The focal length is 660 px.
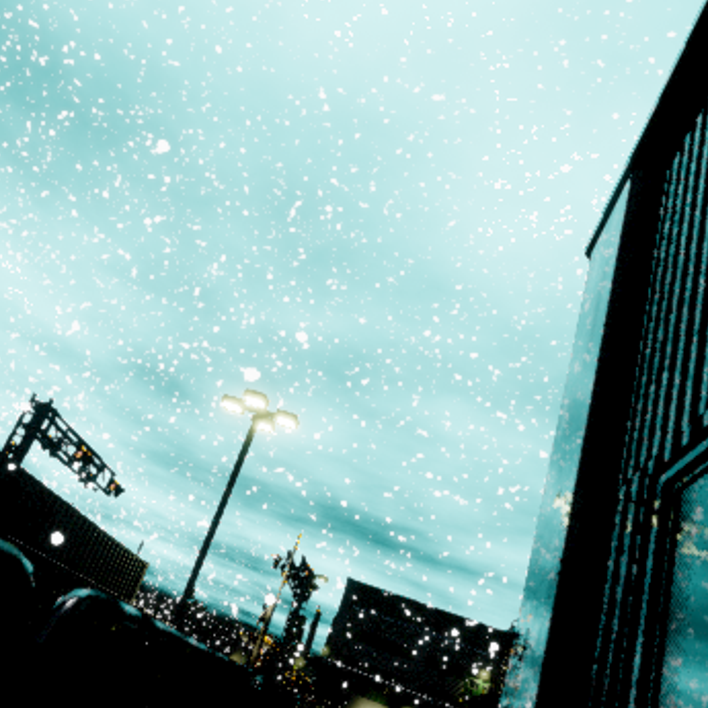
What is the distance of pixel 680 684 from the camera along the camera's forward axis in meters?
2.70

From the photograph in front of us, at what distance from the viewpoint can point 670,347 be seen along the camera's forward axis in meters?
3.70

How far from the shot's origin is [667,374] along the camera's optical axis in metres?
3.60

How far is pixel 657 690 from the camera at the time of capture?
112 inches

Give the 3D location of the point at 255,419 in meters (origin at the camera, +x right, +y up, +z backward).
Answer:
(-3.16, -2.07, -20.00)

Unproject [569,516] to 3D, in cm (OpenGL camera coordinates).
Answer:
(116, -92, -381)

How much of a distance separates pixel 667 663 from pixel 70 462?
28.2m

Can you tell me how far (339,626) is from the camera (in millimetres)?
62850

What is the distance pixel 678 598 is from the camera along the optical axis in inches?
117

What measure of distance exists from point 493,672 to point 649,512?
65979 mm

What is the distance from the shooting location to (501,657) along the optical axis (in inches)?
2446

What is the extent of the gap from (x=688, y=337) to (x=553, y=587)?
1461 millimetres

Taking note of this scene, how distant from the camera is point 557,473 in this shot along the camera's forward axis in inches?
178

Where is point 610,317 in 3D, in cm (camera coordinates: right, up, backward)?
(157, 21, -444)

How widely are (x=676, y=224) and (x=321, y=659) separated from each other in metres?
63.6

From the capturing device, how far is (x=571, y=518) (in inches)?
149

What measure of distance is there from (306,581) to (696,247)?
34641mm
